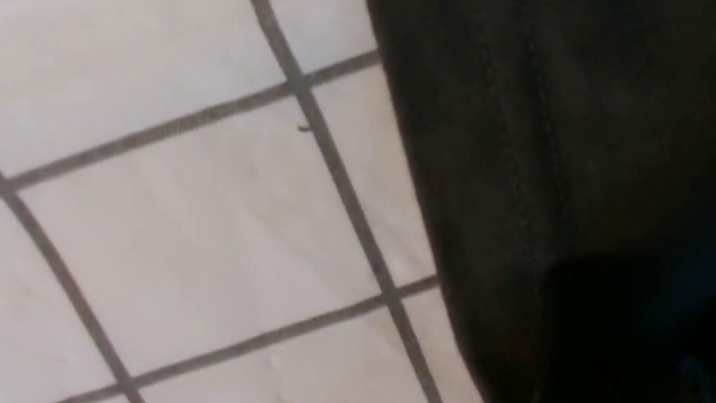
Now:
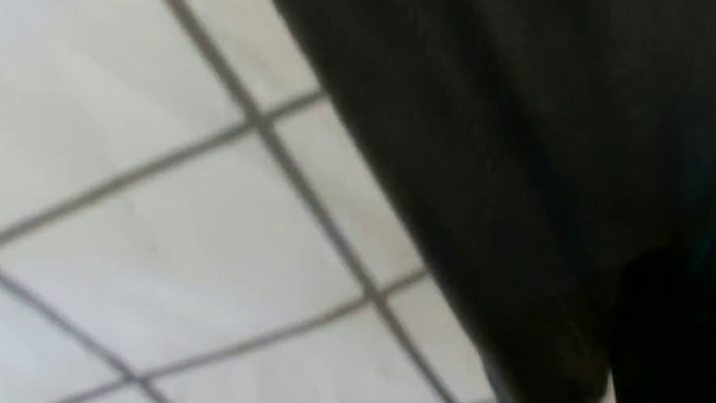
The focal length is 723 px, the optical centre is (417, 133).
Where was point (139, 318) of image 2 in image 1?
out of view
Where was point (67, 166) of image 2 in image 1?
[223, 313]
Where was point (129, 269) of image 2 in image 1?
out of view
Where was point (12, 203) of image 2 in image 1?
[169, 342]
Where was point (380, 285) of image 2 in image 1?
out of view
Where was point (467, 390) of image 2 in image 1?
out of view
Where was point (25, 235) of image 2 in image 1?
[172, 371]
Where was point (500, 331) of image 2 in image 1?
out of view
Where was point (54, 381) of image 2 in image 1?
out of view
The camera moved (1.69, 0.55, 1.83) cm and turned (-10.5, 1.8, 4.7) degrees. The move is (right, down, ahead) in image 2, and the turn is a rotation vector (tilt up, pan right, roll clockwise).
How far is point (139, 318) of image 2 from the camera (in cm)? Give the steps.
Same point in image 1: out of view, so can't triangulate
Depth ≈ 12.6 cm
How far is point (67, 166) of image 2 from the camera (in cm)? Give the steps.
Same point in image 1: (223, 313)
Lens distortion: small
With the camera's turn undone = (223, 313) rotated by (10.5, -1.8, -4.7) degrees = (214, 194)
Parallax in x = 214 − 67 = 147 px
Pixels from centre = 214 − 417 = -203 px
Depth = (focal length × move right − pixels from centre × move ahead) / parallax = (723 × 1.69 − (-203) × 1.83) / 147 = (1221.87 − (-371.49)) / 147 = 1593.36 / 147 = 10.8 cm
